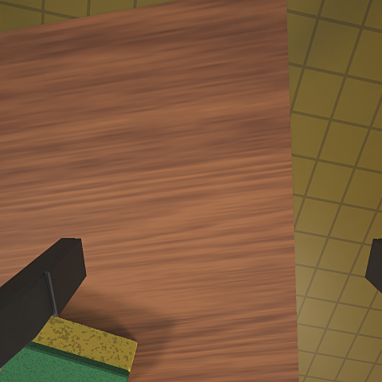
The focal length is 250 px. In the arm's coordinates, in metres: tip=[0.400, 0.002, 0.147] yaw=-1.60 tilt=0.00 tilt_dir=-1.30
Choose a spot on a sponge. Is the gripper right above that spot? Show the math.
Sponge: at (72, 356)
Spot straight below the gripper: (211, 191)
Error right in the picture ≈ -0.104 m
Error up in the picture ≈ -0.117 m
Picture right, in the arm's axes = (cos(yaw), sin(yaw)) = (cos(-1.60), sin(-1.60)) = (-0.029, -1.000)
Picture up, in the arm's axes = (-sin(yaw), cos(yaw)) = (1.000, -0.029)
Move = error right × picture right + error up × picture up = -0.104 × (-0.029, -1.000) + (-0.117) × (1.000, -0.029) = (-0.114, 0.107) m
Target = tip + move = (0.400, 0.002) + (-0.114, 0.107) = (0.286, 0.109) m
Distance to move = √((-0.114)² + 0.107²) = 0.156 m
Lined up (within 0.02 m)? 0.156 ≥ 0.02, so no
